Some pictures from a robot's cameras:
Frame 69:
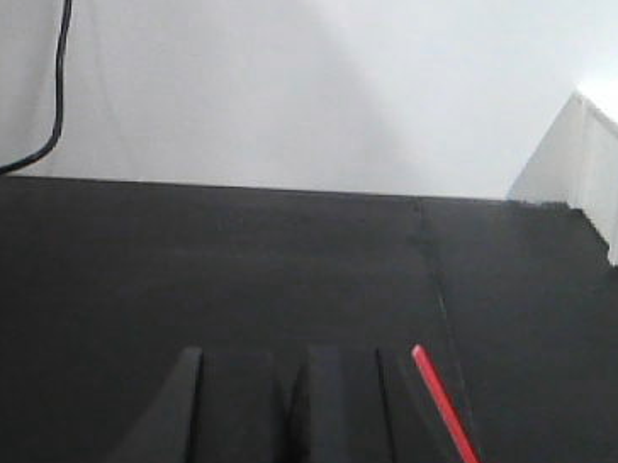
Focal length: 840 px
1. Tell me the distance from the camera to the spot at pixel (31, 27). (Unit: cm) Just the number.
79.3
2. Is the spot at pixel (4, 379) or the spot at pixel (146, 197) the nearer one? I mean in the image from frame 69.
spot at pixel (4, 379)
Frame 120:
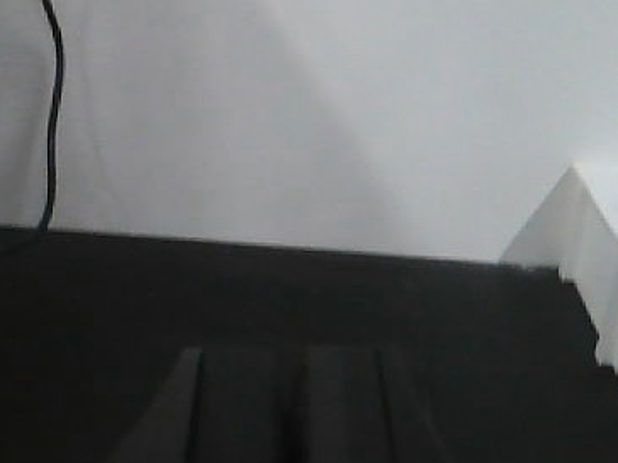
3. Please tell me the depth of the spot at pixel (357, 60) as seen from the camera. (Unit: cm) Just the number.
75.8
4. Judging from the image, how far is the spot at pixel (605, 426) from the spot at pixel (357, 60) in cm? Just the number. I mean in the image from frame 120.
36.8
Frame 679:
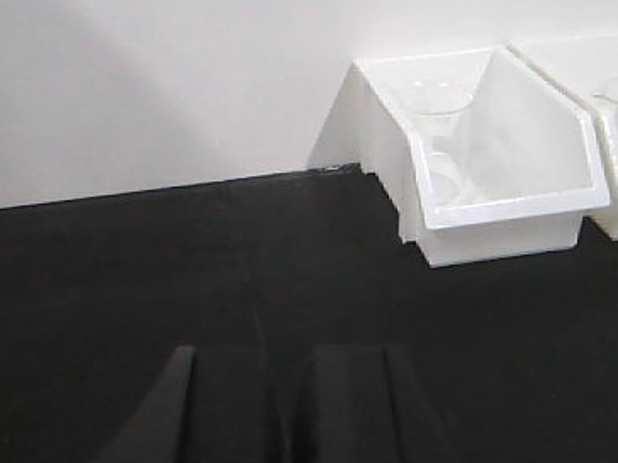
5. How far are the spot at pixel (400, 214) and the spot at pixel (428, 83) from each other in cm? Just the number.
15.6
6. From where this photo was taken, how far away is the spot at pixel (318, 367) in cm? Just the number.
10.5
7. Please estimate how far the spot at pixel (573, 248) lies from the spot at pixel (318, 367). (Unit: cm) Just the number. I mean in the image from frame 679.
65.4
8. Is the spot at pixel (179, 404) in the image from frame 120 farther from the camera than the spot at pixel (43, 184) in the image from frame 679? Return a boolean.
False
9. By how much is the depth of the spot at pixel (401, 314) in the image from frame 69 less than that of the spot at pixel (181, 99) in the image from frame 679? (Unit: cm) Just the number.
20.6
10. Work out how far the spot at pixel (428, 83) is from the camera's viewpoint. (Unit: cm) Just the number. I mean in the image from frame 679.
82.7
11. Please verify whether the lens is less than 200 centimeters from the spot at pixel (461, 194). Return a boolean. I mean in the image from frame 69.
True
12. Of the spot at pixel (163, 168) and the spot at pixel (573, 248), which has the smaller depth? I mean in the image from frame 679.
spot at pixel (573, 248)
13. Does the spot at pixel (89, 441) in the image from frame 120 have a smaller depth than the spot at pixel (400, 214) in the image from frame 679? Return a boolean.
True
